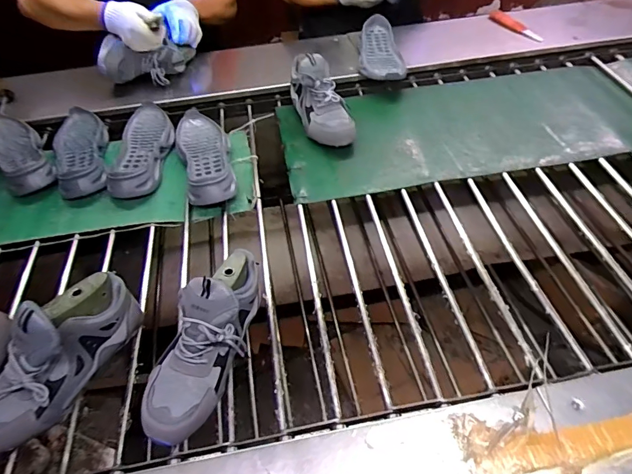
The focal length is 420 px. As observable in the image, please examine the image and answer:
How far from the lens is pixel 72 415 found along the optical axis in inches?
22.08

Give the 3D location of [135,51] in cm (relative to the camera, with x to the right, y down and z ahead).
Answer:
(-43.8, -44.9, 101.7)

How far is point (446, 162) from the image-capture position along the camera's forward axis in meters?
0.868

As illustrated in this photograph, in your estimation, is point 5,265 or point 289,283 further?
point 289,283

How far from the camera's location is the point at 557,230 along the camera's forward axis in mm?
1154

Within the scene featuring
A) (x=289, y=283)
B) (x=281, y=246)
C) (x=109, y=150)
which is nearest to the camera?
(x=109, y=150)

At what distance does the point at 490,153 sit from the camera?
871 mm

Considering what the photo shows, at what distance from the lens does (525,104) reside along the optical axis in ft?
3.396

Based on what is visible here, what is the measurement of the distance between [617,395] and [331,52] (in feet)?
3.395

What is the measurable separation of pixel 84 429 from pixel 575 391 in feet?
2.619

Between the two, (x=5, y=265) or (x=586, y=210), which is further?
(x=586, y=210)

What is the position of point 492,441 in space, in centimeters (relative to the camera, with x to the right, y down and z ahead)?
(20.7, 24.0, 49.2)

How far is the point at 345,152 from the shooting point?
0.909m

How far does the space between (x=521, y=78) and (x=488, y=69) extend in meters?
0.087

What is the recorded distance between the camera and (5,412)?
1.669 ft

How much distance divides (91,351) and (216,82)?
0.904 meters

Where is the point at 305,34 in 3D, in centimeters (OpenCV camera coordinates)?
(-3.7, -73.7, 152.8)

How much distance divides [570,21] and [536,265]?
70.0cm

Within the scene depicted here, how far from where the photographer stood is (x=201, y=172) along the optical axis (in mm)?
843

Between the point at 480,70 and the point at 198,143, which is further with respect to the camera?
the point at 480,70

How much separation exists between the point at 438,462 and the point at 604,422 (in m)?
0.207

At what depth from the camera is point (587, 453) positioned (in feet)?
1.574

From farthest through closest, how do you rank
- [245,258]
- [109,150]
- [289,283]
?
1. [289,283]
2. [109,150]
3. [245,258]
